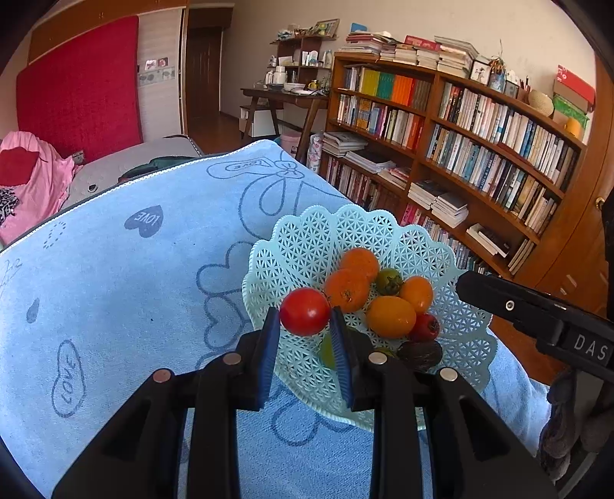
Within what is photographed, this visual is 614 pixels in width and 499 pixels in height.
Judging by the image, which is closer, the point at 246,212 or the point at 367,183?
the point at 246,212

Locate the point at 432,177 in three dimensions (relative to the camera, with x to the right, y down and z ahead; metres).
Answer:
(0.791, -0.468, 1.259)

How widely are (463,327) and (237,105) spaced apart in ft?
14.738

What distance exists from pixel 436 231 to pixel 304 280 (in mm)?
1298

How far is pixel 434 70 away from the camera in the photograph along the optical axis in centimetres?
79.3

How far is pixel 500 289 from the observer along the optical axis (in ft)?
0.311

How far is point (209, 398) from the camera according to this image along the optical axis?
2.17 inches

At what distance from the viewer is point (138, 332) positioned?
0.170m

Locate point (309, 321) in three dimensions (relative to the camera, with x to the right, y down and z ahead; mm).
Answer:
(2, 34, 116)

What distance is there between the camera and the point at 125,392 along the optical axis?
12.8 cm

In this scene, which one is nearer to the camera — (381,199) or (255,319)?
(255,319)

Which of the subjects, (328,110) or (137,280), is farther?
(328,110)

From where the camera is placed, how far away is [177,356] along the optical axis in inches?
6.49

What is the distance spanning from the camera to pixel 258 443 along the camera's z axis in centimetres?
12.7

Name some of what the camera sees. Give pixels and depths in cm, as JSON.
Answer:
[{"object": "pale green lattice basket", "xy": [307, 250], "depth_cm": 22.9}, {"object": "red tomato", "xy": [304, 311], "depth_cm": 11.6}]

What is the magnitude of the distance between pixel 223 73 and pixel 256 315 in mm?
5413

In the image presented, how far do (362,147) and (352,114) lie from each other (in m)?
0.267

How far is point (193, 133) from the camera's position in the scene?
3045mm
